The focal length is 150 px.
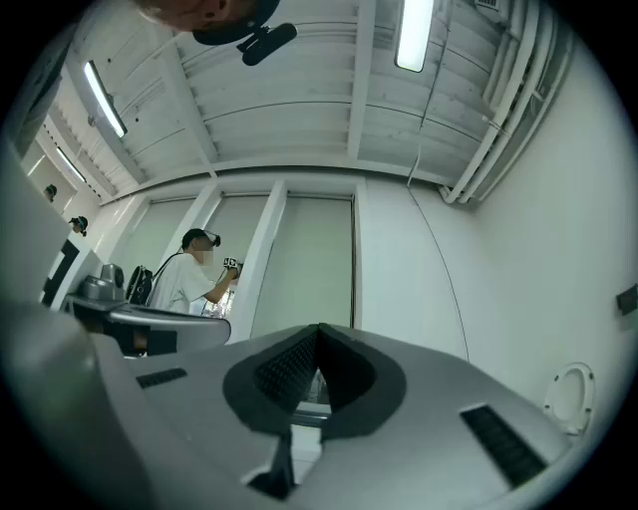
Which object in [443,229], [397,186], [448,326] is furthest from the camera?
[397,186]

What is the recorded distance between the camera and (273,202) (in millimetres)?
1285

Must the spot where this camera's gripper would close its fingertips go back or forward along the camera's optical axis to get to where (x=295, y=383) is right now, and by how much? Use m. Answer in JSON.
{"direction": "back", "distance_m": 0.035}

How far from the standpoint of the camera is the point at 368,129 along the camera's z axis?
1162 mm

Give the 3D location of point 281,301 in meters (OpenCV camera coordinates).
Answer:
(-0.284, 0.359, 1.072)

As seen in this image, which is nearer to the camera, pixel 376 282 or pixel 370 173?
pixel 376 282

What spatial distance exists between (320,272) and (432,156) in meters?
1.69

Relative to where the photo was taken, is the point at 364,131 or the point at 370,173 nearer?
the point at 364,131

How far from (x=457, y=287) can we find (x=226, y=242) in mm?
2029

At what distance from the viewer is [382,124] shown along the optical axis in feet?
3.56

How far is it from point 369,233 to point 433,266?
1.818 feet

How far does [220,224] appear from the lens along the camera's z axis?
1.46 meters

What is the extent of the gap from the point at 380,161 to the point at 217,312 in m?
1.98

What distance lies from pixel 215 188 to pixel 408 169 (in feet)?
7.06

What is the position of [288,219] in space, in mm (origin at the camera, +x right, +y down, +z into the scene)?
(-307, -330, 1446)

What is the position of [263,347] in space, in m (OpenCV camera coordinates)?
(-0.028, 0.048, 0.067)

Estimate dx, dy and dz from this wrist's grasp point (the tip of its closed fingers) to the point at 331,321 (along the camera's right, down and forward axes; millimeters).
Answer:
(89, 428, 898)

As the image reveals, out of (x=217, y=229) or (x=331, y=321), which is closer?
(x=331, y=321)

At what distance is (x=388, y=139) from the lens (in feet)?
3.96

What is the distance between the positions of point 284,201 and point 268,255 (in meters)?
0.64

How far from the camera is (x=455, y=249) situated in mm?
1043

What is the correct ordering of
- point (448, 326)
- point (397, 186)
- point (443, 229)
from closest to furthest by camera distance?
point (448, 326) < point (443, 229) < point (397, 186)

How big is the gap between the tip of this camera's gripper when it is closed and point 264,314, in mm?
1074

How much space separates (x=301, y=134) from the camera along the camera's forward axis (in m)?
1.27

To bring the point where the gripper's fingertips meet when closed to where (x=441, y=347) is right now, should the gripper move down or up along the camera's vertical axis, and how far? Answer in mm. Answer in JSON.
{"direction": "down", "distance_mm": 546}

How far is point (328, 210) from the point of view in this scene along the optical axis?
1.50m

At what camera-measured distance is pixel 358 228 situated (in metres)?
1.23
